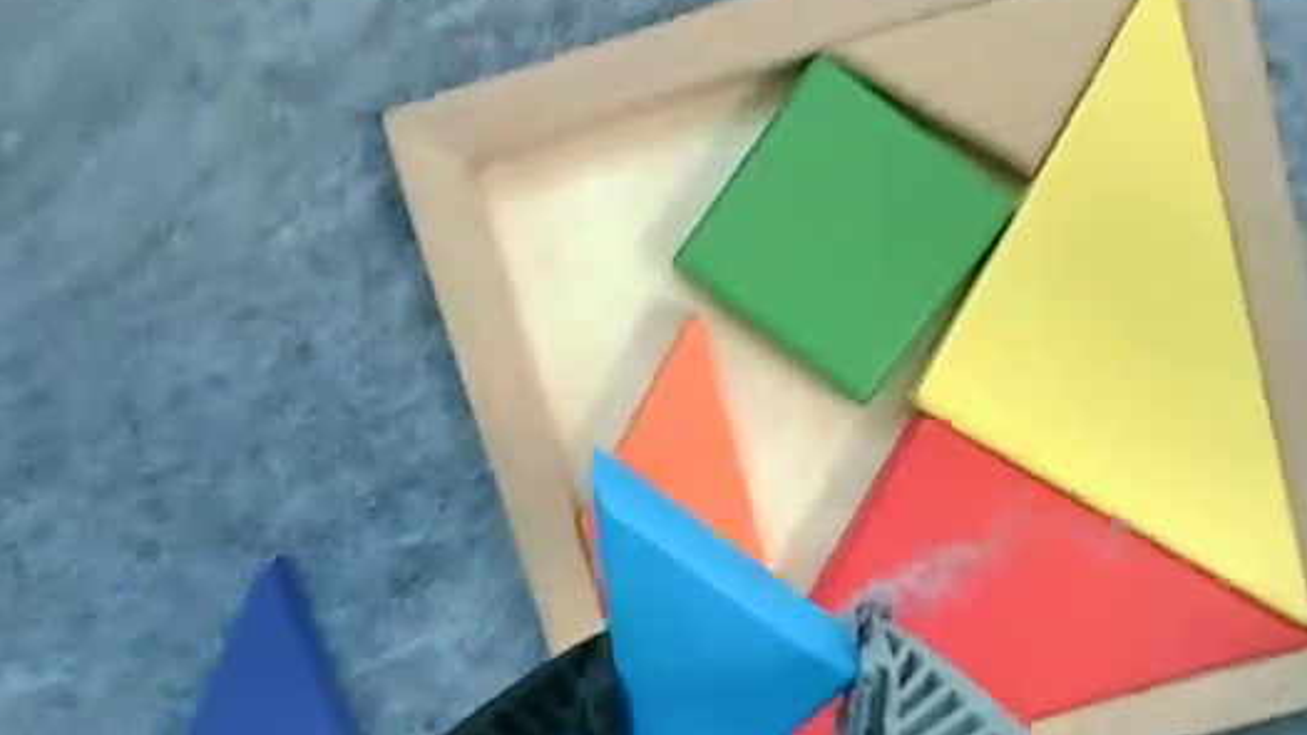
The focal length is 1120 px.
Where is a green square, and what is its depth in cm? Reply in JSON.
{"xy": [853, 219], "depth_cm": 15.7}
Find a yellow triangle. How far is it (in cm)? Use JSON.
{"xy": [1097, 361], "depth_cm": 15.8}
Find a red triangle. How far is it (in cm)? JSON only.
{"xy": [1052, 604], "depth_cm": 16.4}
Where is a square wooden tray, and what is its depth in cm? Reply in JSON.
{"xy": [555, 177], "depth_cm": 16.5}
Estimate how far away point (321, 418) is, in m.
0.17
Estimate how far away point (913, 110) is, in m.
0.16
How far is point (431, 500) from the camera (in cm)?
17.3
